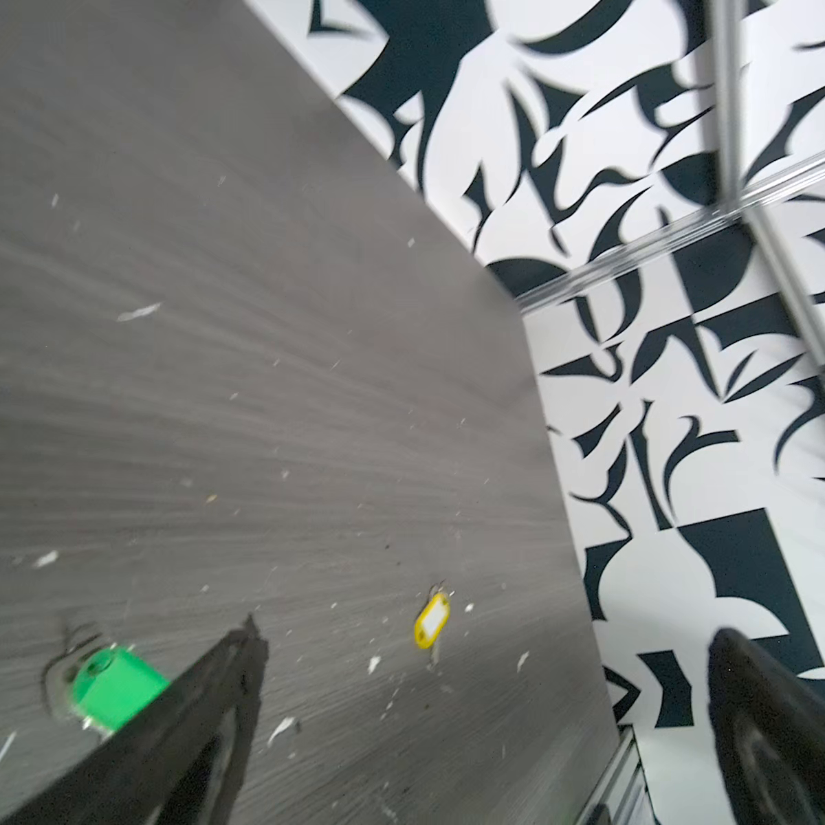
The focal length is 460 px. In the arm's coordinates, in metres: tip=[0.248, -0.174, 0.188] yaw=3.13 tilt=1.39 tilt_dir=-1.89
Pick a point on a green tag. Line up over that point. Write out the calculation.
Green tag: pixel (117, 686)
Going straight down, the gripper lands at: (29, 746)
Error right in the picture: about 0.017 m
Error up in the picture: about 0.019 m
Picture right, in the arm's axes = (cos(yaw), sin(yaw)) = (cos(3.13), sin(3.13)) = (-1.000, 0.012)
Picture up, in the arm's axes = (-sin(yaw), cos(yaw)) = (-0.012, -1.000)
Move = error right * picture right + error up * picture up = 0.017 * (-1.000, 0.012) + 0.019 * (-0.012, -1.000) = (-0.017, -0.019) m
New position = tip + move = (0.248, -0.174) + (-0.017, -0.019) = (0.231, -0.193) m
Distance to move = sqrt((-0.017)^2 + (-0.019)^2) = 0.025 m
Lined up before the move (within 0.02 m)? 0.025 >= 0.02, so no
